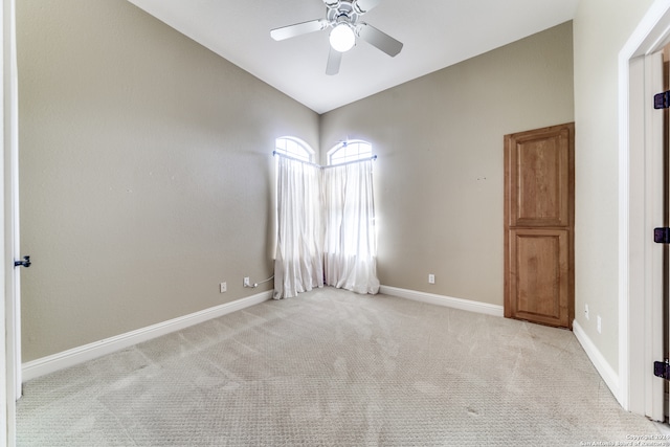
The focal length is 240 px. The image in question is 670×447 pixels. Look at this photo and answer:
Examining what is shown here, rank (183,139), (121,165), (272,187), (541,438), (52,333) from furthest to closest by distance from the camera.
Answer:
(272,187) > (183,139) > (121,165) > (52,333) > (541,438)

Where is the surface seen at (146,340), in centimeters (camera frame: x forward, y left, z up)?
(223, 174, -108)

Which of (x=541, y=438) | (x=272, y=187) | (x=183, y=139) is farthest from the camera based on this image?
(x=272, y=187)

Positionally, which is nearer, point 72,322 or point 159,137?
point 72,322

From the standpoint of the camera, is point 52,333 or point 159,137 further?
point 159,137

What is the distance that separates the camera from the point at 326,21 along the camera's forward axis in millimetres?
1961

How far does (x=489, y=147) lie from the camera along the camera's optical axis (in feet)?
9.15

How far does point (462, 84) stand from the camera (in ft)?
9.71

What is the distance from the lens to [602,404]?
142 cm

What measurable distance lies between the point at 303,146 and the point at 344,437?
3.76 m

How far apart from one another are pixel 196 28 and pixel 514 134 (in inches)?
138

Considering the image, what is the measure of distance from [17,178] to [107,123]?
2.50ft

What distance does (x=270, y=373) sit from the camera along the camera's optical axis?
1.77m

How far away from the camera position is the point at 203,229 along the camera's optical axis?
8.91 ft

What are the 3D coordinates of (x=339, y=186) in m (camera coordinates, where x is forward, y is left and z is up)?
(4.01, -0.08, 0.61)

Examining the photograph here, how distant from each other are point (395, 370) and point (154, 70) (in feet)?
11.2

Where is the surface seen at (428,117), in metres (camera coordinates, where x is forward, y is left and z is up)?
(3.21, -1.24, 1.40)

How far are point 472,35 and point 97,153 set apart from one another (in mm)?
3709

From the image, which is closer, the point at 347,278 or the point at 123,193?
the point at 123,193

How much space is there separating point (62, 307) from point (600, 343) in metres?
3.98

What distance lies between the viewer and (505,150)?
2.66 metres

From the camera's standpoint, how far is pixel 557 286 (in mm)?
2395

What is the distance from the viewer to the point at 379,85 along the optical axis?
3467 millimetres
